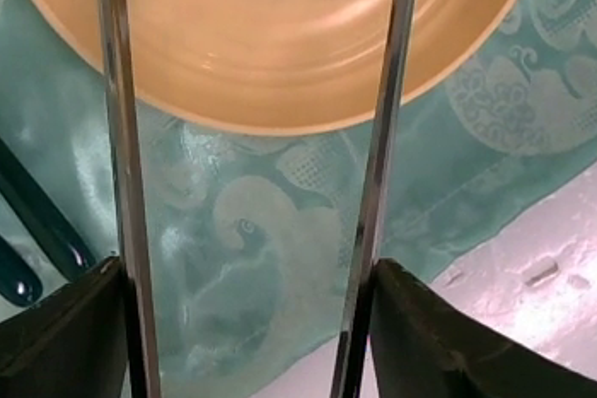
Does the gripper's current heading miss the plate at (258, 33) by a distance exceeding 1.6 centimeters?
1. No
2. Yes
2
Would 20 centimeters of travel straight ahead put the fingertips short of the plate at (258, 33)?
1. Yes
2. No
2
